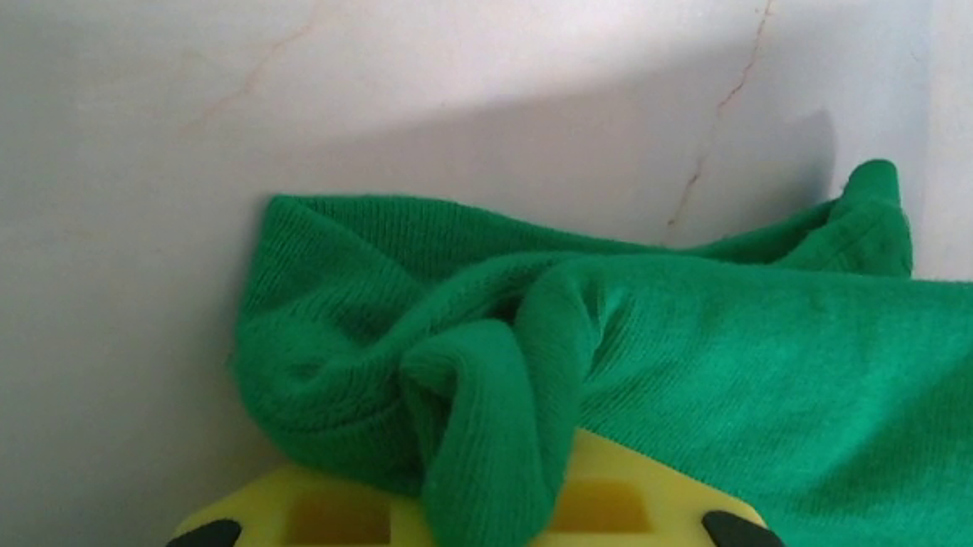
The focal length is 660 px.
<question>For the green cloth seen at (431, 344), give the up-or-down offset from the gripper's boresight in the wrist image.
a. down: 3.0 centimetres
b. up: 3.0 centimetres</question>
<answer>b</answer>
<question>Where along the depth axis is the green cloth, counting from the camera?
a. 4.0 centimetres
b. 6.7 centimetres
c. 11.3 centimetres
d. 2.4 centimetres</question>
<answer>b</answer>
<question>For the green cloth, what's the left/right correction for the gripper?</question>
<answer>left: 0.4 centimetres</answer>
